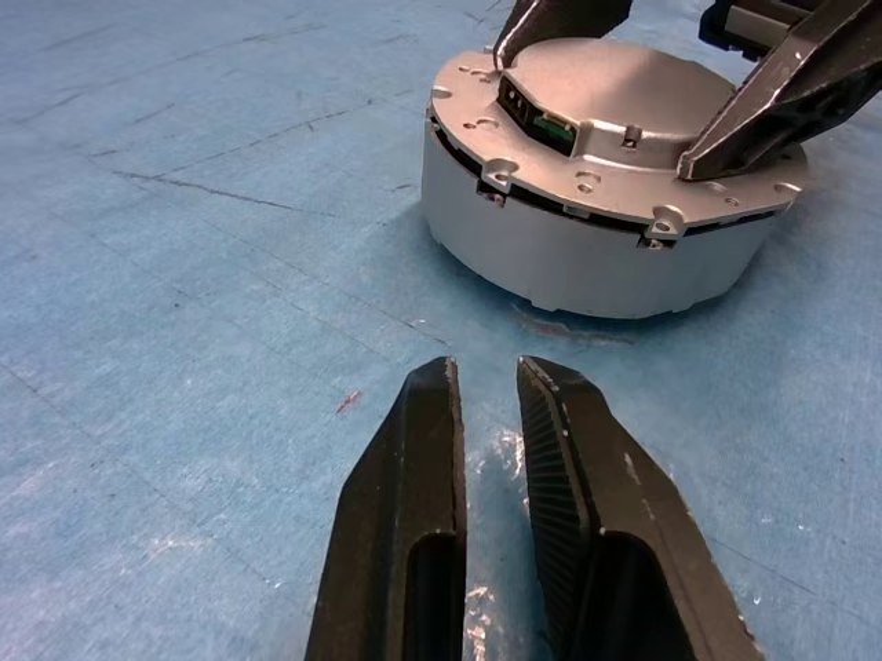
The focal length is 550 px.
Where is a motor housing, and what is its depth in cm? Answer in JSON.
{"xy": [579, 256], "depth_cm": 12.0}
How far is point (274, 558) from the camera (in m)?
0.095
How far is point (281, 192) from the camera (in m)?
0.172
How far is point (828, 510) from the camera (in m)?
0.107
